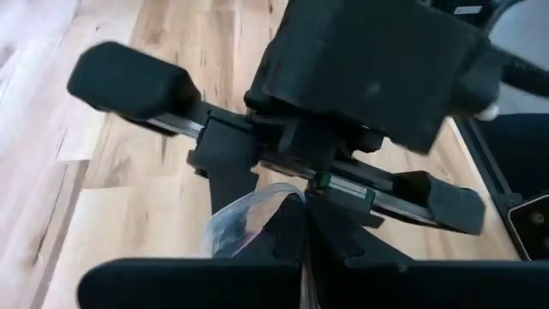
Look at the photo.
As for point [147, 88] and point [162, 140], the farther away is point [162, 140].
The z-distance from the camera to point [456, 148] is 26.9 cm.
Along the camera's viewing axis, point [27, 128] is 28.5 cm out.
